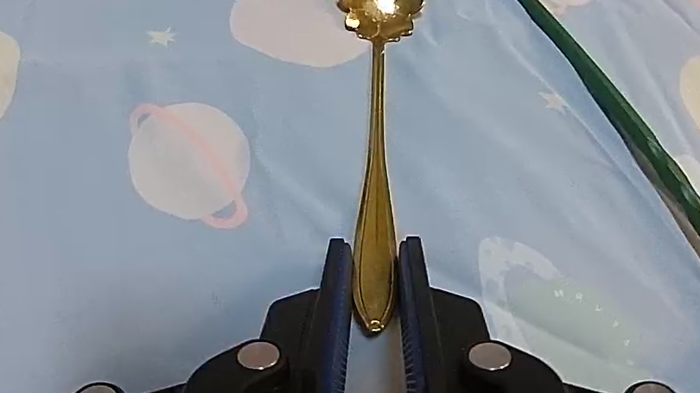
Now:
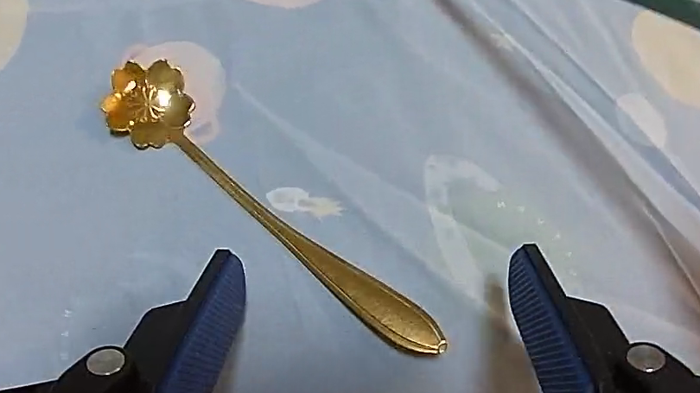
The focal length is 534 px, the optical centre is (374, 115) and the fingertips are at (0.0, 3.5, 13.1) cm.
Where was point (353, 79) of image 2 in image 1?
[395, 152]
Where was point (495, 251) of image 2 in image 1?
[553, 346]
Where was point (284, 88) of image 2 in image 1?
[318, 162]
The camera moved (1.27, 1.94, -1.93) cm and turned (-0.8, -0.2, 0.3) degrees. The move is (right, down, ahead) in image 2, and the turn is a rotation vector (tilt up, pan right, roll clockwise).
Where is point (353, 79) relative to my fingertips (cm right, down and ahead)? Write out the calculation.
In image 1: (395, 152)
Lens distortion: small
With the camera's turn undone = (395, 152) rotated by (0.8, 0.2, -0.3) degrees = (397, 144)
Disparity in y = 144 - 79 = 65 px
Pixels from centre = 144 - 115 = 29 px
Depth = (focal length × move down - pixels from centre × move ahead) / disparity = (534 × 1.94 - 29 × (-1.93)) / 65 = (1035.96 - (-55.97)) / 65 = 1091.93 / 65 = 16.8 cm
Right of the camera = (x - centre x) × depth / focal length = (353 - 374) × 16.8 / 534 = -0.7 cm
Down from the camera = (y - centre y) × depth / focal length = (79 - 115) × 16.8 / 534 = -1.1 cm
Offset = (right, down, depth) - fingertips = (-0.7, -1.1, 16.8) - (0.0, 3.5, 13.1) = (-0.7, -4.6, 3.7) cm
Between the fingers? no
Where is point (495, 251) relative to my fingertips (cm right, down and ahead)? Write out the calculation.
In image 1: (553, 346)
Lens distortion: too large to triangulate
Depth ≈ 14.2 cm
Right of the camera ≈ 3.4 cm
Down from the camera ≈ 3.8 cm
Offset = (right, down, depth) - fingertips = (3.4, 3.8, 14.2) - (0.0, 3.5, 13.1) = (3.4, 0.3, 1.1) cm
Between the fingers? maybe
